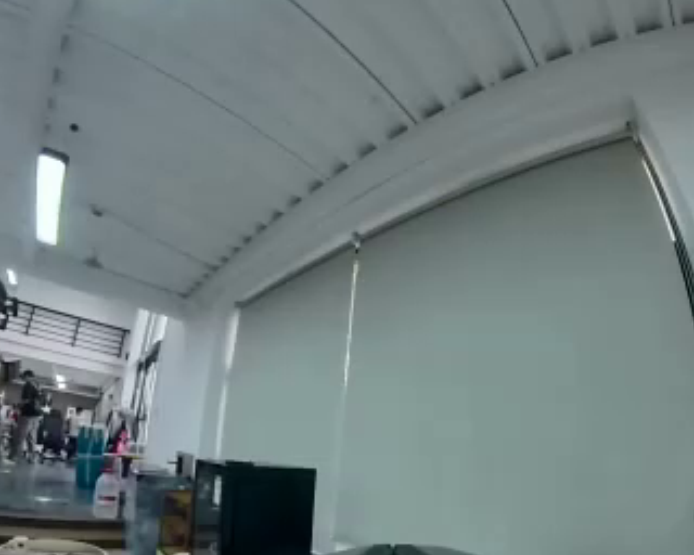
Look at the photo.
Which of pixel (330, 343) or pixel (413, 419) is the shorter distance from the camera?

Pixel (413, 419).

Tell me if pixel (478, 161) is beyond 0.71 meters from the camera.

Yes.

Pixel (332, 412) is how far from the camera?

About 1.80 meters.

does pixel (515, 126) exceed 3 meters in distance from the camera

No.

